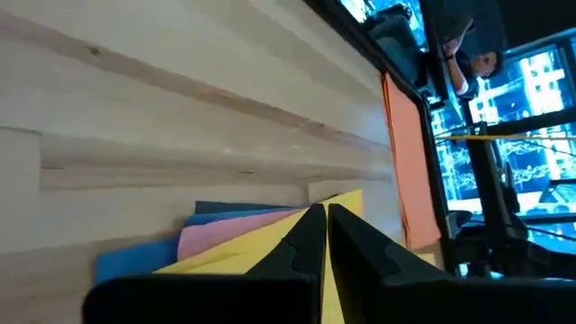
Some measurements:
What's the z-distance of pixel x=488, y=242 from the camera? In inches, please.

25.2

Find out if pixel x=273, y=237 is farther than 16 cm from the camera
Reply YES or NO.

YES

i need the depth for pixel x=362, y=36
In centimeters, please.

44.3

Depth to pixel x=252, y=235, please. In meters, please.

0.192

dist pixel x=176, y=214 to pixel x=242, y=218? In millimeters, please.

46

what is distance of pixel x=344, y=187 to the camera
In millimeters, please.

333

